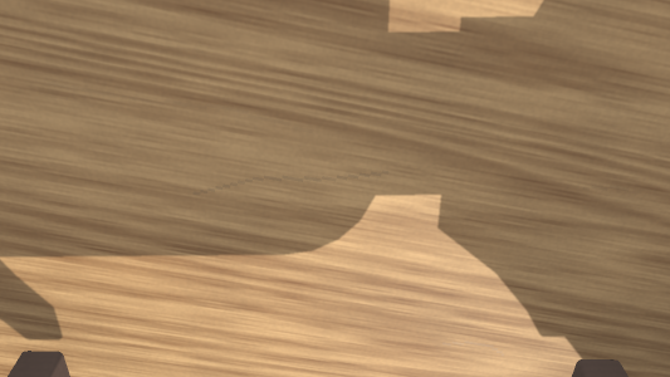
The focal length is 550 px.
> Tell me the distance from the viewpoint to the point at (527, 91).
Maybe 9.1 cm.
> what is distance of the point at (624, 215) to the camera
Looks like 10.3 cm.
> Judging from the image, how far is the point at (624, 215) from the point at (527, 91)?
roughly 3.2 cm
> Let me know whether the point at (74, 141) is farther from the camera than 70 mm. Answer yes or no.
Yes
